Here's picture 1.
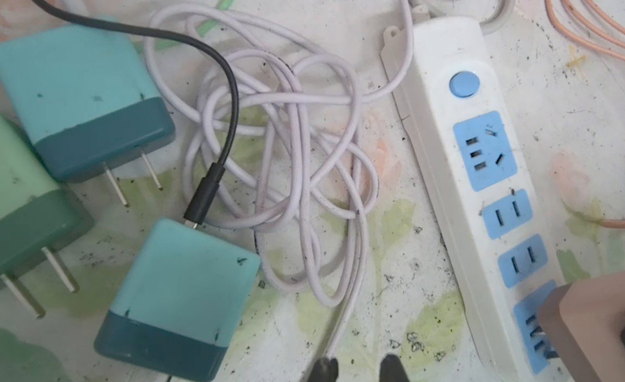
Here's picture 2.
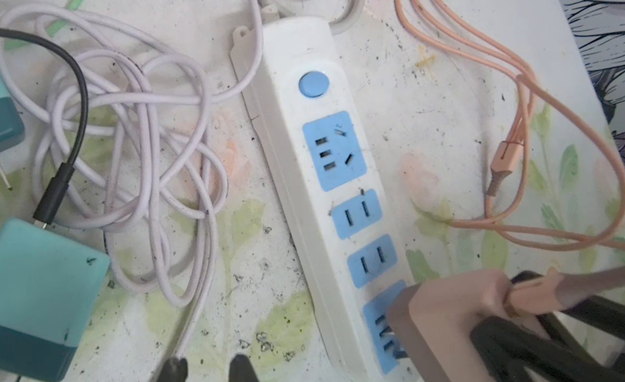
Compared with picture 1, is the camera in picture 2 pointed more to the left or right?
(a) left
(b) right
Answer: (b)
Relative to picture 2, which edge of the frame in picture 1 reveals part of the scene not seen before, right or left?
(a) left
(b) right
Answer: (a)
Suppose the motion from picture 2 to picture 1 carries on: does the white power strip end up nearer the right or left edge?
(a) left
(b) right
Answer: (b)
